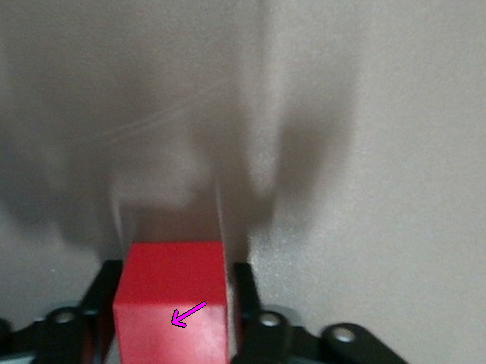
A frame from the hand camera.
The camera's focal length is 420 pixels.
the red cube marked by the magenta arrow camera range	12 cm
